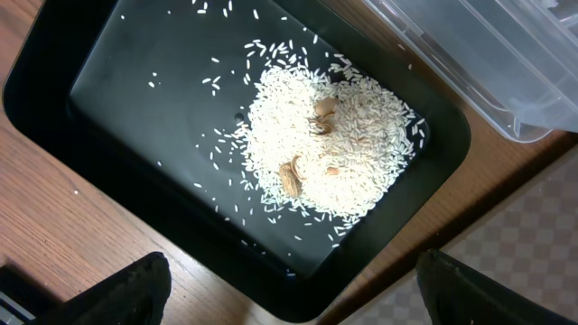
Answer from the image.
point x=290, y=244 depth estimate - 24.4 cm.
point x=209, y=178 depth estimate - 23.9 cm.
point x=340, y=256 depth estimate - 23.7 cm.
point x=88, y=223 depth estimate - 26.2 cm.
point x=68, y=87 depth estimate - 23.3 cm.
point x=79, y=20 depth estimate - 20.8 cm.
